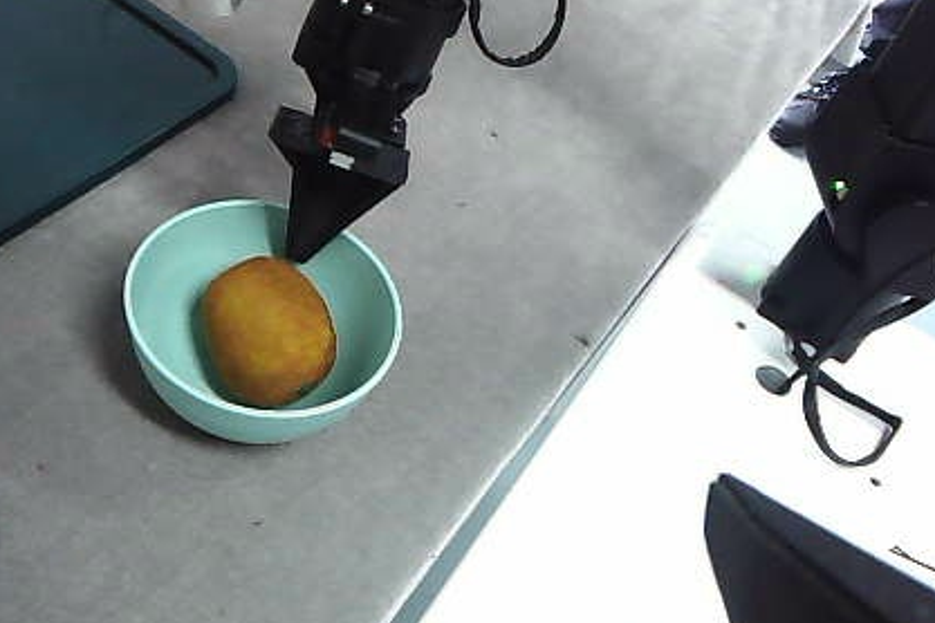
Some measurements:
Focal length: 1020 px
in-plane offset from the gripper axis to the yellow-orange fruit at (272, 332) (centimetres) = left by 3.6 and down by 11.1
